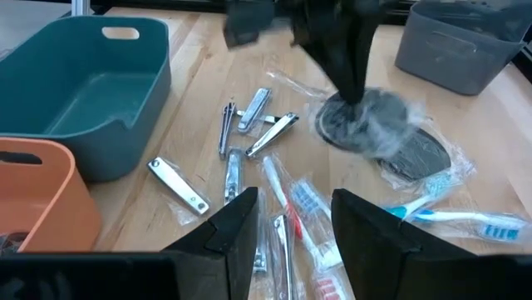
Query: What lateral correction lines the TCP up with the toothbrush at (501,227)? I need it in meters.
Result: Should be 0.194 m right.
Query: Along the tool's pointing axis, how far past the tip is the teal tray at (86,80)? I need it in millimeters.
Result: About 274 mm.
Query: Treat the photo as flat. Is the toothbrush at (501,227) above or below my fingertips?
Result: In the photo, the toothbrush at (501,227) is below the fingertips.
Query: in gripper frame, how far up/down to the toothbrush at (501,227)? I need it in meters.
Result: It's 0.089 m down.
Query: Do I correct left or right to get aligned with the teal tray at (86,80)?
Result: Left, that's it.
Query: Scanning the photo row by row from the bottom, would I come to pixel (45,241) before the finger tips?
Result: Yes.
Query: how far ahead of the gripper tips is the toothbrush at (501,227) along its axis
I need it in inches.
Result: Roughly 3.9 in ahead of the tips.
